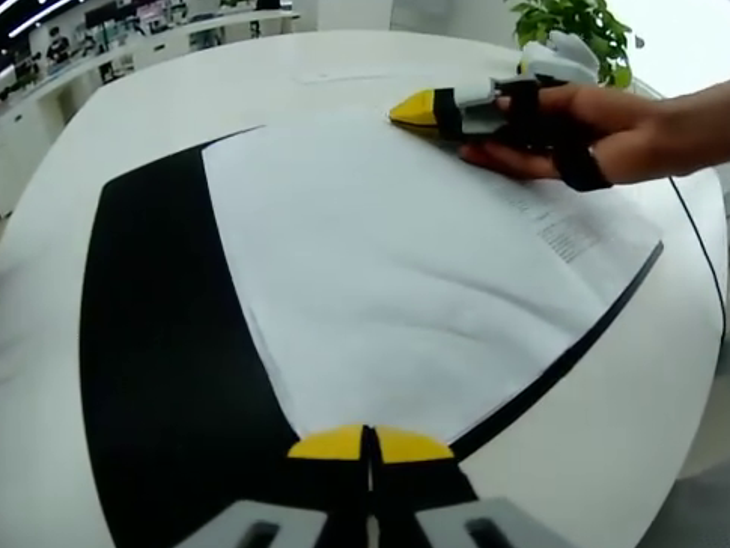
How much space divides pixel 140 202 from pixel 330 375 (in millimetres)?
210

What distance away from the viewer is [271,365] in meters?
0.135

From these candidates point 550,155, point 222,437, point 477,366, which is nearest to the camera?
point 222,437

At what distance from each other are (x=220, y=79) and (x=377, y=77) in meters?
0.264

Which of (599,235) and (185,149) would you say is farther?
(185,149)

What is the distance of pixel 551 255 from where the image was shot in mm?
185

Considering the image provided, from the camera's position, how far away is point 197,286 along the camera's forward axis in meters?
0.161

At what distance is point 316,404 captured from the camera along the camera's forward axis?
0.409 ft

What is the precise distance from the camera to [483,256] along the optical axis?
18.0 cm

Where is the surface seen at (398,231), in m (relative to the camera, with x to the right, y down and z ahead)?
(0.020, -0.026, 0.191)

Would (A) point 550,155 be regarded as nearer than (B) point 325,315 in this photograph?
No

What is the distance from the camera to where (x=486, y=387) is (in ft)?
0.430

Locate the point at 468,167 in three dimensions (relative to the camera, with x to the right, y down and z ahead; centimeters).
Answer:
(8.6, -8.8, 24.3)

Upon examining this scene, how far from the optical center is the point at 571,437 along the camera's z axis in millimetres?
119

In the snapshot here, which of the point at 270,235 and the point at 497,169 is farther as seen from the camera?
the point at 497,169

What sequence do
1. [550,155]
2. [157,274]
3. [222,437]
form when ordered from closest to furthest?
[222,437] < [157,274] < [550,155]

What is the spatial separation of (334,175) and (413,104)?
92 millimetres

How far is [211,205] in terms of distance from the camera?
205 millimetres

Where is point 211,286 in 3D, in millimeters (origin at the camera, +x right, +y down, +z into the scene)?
(-85, 7, 162)

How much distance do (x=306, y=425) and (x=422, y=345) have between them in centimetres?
6.4

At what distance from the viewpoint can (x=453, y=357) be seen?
140mm

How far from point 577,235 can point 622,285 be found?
5.2 cm
